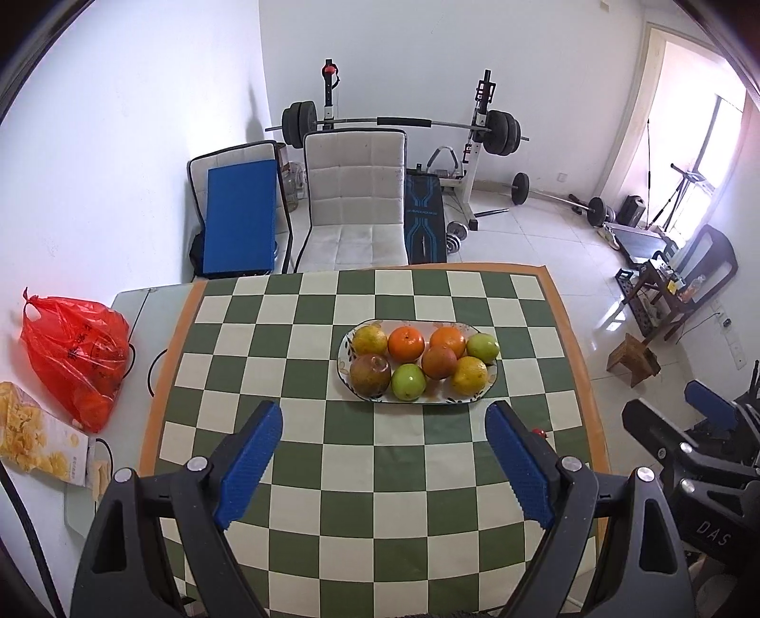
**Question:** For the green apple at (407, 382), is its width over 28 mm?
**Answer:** Yep.

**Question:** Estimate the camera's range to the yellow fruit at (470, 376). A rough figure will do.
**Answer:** The yellow fruit at (470, 376) sits about 425 mm away.

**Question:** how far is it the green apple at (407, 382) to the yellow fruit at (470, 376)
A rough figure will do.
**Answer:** About 98 mm, straight-line.

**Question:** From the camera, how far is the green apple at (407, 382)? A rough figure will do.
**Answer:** It's about 424 mm away.

